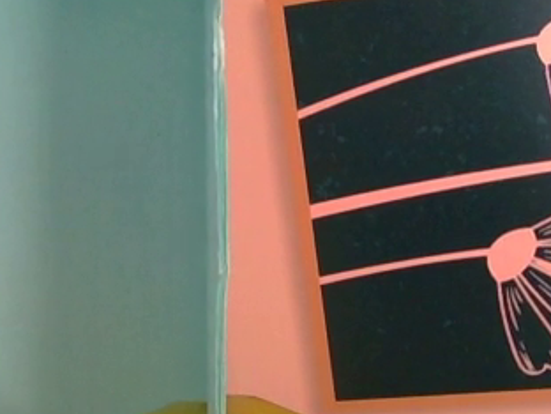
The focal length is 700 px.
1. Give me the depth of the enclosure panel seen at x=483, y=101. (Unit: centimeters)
46.8 centimeters.
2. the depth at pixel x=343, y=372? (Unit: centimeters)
55.2 centimeters.
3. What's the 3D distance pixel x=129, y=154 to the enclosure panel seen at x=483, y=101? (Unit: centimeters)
38.5 centimeters.
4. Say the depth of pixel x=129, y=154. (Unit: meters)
0.123 meters.
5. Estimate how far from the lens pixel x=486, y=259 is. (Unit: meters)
0.511 meters.
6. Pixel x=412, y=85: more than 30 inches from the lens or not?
No.
